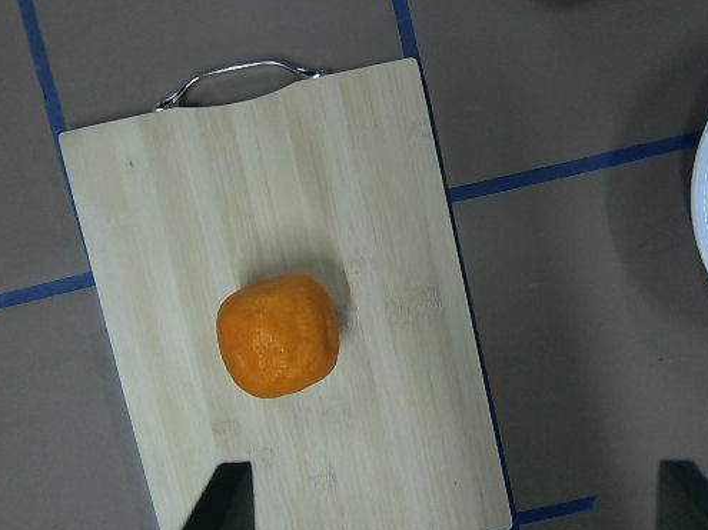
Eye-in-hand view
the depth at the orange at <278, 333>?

387 mm

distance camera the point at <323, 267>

451 mm

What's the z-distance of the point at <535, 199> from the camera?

445 mm

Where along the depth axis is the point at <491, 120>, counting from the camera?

440 mm

